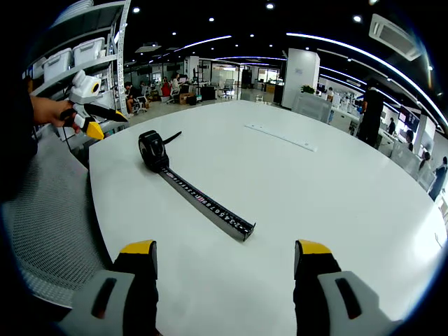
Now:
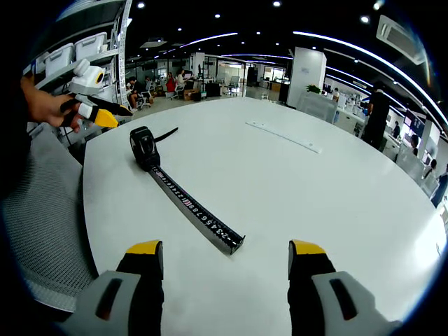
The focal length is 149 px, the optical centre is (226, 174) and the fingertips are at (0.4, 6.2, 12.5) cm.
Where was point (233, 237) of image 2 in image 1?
[244, 226]
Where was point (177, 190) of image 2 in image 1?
[189, 188]
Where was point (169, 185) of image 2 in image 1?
[181, 184]
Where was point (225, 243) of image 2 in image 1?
[239, 232]
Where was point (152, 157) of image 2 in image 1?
[162, 159]
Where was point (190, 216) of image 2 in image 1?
[204, 211]
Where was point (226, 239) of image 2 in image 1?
[238, 227]
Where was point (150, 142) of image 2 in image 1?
[160, 145]
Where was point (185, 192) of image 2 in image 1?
[197, 190]
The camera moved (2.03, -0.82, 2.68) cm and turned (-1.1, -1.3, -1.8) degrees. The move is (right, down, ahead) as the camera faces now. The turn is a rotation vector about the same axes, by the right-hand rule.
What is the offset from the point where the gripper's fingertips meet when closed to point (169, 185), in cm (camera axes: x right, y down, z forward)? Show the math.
In image 1: (181, 184)
Lens distortion: too large to triangulate
Depth ≈ 25.1 cm
Right of the camera ≈ -10.0 cm
Down from the camera ≈ 1.9 cm
Offset = (right, down, depth) - fingertips = (-10.0, 1.9, 25.1) - (0.4, 6.2, 12.5) = (-10.4, -4.3, 12.6) cm
Is that point where the fingertips would close? no
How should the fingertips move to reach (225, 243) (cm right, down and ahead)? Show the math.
In image 1: (239, 232)
Lens distortion: small
Corrected for the turn = (239, 232) rotated by (1.1, 1.3, 1.8) degrees = (241, 229)
Shift in x = 241 - 225 = 16 px
Pixels from centre = 241 - 226 = 15 px
Depth = (focal length × move right - pixels from centre × move ahead) / shift = (149 × 2.03 - 15 × 2.68) / 16 = (302.47 - 40.2) / 16 = 262.27 / 16 = 16.4 cm
Right of the camera ≈ -0.1 cm
Down from the camera ≈ 8.3 cm
Offset = (right, down, depth) - fingertips = (-0.1, 8.3, 16.4) - (0.4, 6.2, 12.5) = (-0.5, 2.1, 3.9) cm
Is that point where the fingertips would close? no
